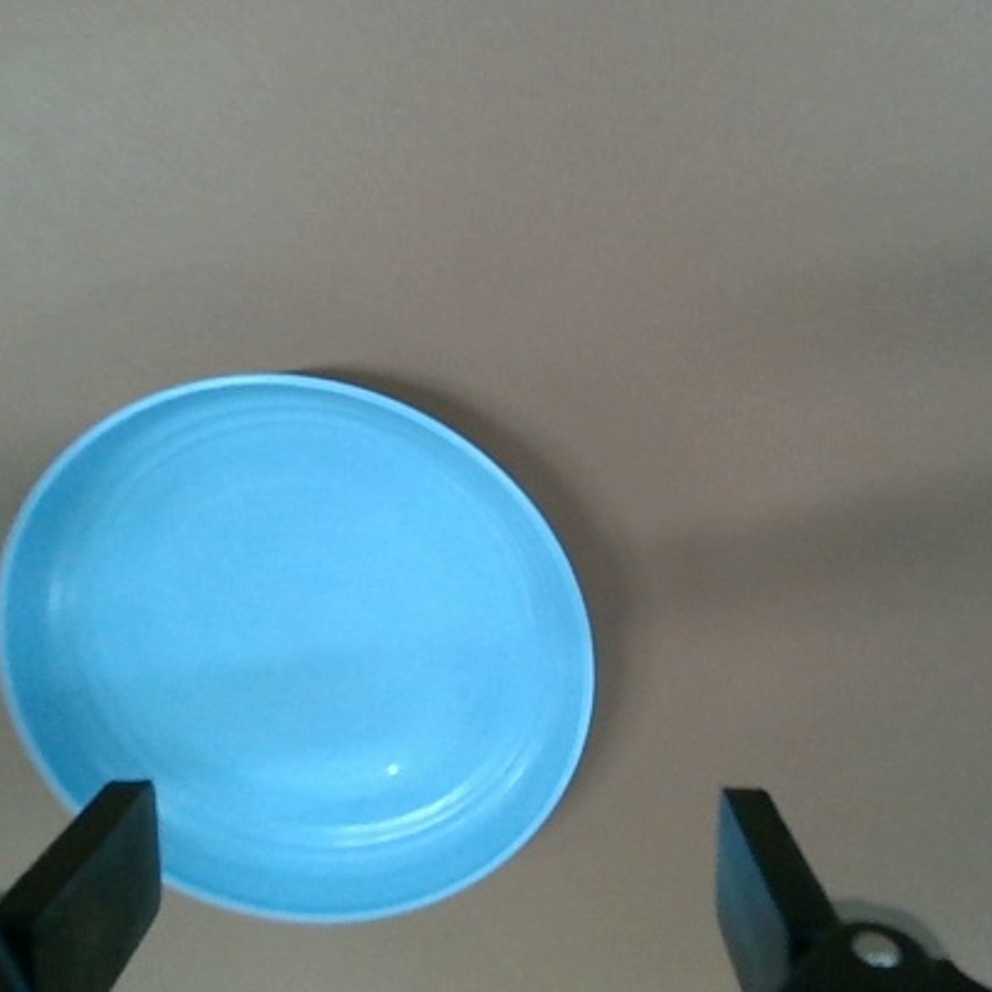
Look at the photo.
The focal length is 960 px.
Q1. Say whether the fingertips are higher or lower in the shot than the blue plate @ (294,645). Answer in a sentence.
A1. The fingertips are lower in the shot.

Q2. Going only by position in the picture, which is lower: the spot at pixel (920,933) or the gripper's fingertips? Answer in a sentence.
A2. In the picture, the spot at pixel (920,933) appears lower than the gripper's fingertips.

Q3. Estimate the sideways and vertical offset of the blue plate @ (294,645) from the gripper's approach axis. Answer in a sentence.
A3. To center the blue plate @ (294,645) on the tool axis, the gripper moves 62 mm left and 23 mm down.

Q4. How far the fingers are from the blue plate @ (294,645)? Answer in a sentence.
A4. The gap from the gripper tips to the blue plate @ (294,645) is around 181 mm.

